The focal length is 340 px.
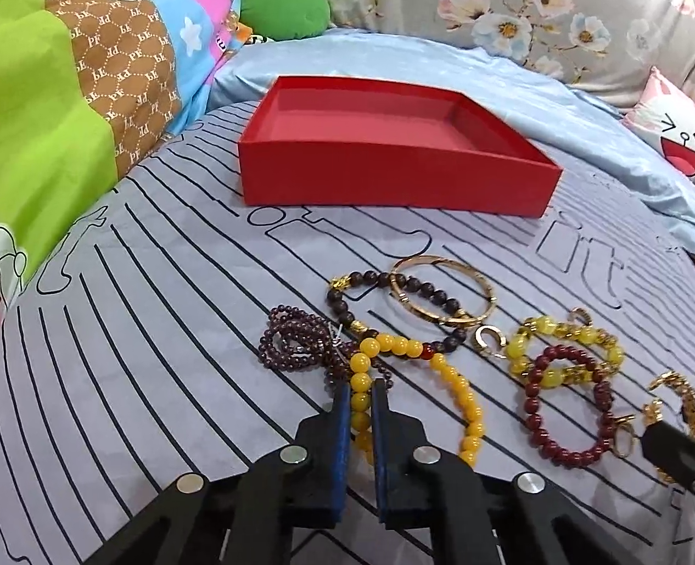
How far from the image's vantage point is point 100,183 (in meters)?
0.23

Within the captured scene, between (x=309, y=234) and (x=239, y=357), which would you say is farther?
(x=309, y=234)

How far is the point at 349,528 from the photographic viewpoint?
96mm

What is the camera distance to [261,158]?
0.643 feet

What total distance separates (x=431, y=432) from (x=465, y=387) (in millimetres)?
26

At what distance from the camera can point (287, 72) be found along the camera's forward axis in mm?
420

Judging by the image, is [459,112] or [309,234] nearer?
[309,234]

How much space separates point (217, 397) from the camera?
0.420ft

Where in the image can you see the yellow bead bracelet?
(470,412)

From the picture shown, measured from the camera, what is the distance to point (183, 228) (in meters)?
0.20

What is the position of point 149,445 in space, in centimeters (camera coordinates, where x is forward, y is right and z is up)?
(10.9, -8.2, -6.4)

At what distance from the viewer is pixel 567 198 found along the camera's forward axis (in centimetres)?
29.0

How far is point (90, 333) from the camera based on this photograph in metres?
0.14

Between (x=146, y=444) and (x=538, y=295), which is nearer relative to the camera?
(x=146, y=444)

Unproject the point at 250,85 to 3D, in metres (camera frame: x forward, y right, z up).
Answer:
(0.415, -0.142, 0.285)

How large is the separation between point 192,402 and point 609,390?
0.20 meters

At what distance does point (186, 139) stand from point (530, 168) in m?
0.33

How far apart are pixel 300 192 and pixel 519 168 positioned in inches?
6.11

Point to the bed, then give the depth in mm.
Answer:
(140, 329), 146 mm
